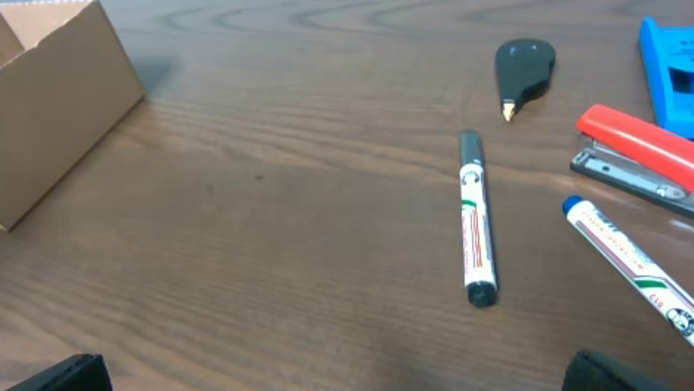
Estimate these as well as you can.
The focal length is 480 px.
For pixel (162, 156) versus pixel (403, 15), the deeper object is pixel (403, 15).
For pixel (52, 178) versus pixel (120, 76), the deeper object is pixel (120, 76).
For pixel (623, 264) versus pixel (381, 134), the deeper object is pixel (381, 134).
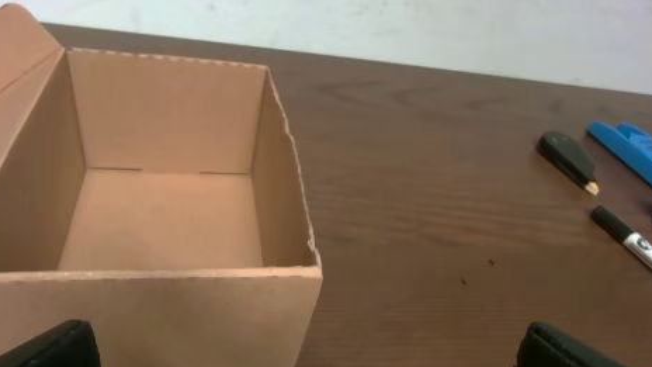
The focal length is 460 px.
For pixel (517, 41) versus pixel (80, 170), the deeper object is pixel (517, 41).
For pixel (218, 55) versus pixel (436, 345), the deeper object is pixel (218, 55).
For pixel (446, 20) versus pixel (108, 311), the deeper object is pixel (446, 20).
